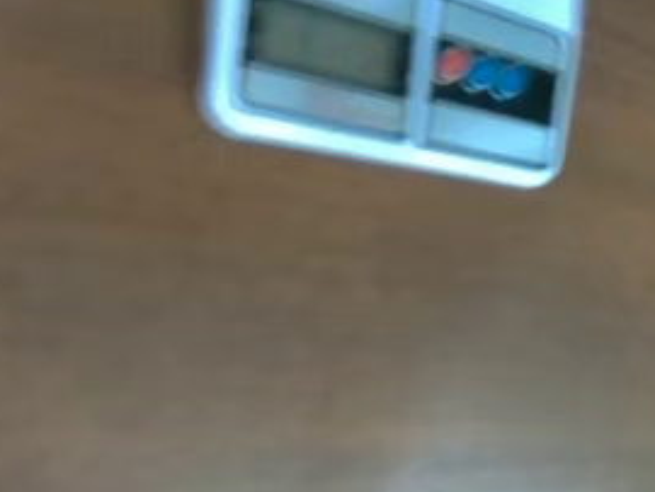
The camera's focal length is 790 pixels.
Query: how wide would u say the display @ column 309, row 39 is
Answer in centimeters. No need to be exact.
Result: 2 centimeters
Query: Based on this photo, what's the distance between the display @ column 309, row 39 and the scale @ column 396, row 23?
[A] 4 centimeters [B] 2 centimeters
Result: A
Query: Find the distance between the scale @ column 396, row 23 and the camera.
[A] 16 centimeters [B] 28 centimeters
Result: B
